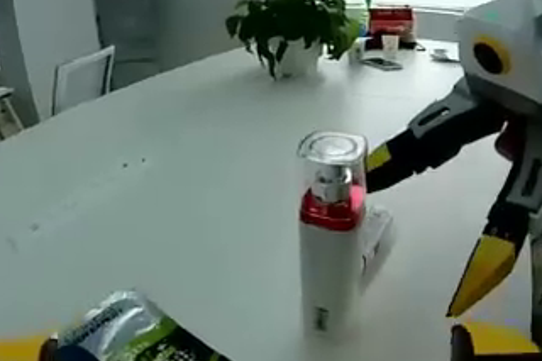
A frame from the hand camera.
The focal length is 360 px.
Prompt: In top-left-origin pixel coordinates, would checking whether the y of the potted plant is below the y of the white bottle seen at [332, 202] numerically return true?
Response: Yes

Prompt: If this photo were converted to a disparity image with closer points shown lighter, which would be lighter, the white bottle seen at [332, 202] or the potted plant?
Response: The white bottle

